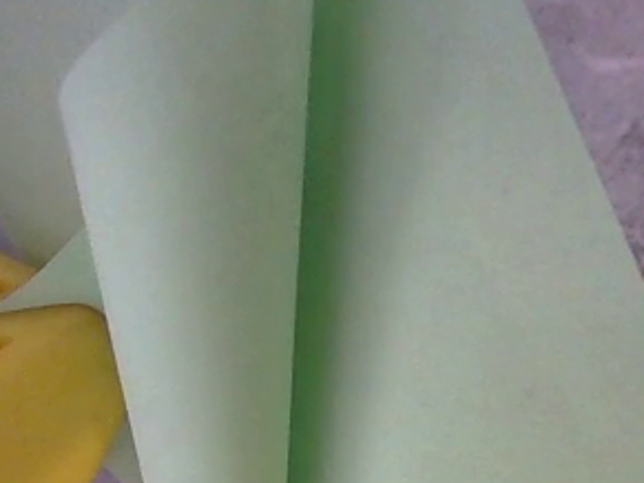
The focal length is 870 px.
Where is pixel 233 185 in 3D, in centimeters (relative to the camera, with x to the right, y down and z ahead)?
(-0.7, -0.4, 7.0)

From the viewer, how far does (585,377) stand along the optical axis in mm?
64

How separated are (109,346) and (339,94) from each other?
0.053m

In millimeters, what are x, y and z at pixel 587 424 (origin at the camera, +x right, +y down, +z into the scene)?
(21, 14, 66)

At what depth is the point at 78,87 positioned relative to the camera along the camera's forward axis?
0.220ft

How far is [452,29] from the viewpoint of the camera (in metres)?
0.064

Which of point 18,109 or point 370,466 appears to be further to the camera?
point 18,109

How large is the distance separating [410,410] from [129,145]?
0.113 feet

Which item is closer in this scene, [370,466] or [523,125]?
[523,125]

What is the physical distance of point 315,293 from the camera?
84 mm

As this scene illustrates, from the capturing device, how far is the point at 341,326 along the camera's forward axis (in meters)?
0.083

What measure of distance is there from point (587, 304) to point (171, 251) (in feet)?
0.110

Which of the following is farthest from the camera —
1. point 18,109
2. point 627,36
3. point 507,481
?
point 18,109

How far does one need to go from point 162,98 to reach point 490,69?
0.078 ft

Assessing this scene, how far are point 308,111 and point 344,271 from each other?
1.5 cm

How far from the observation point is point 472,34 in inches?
2.46

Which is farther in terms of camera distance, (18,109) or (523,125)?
(18,109)

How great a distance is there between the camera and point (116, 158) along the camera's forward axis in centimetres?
6.9

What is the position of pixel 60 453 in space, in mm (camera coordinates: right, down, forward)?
(-32, 26, 107)

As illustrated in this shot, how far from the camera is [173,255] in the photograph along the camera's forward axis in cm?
7.2

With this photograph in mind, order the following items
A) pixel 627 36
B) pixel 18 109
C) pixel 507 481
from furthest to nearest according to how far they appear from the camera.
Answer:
pixel 18 109, pixel 507 481, pixel 627 36

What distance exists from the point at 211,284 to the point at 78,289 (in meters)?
0.042

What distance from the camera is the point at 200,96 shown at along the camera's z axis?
0.065 meters
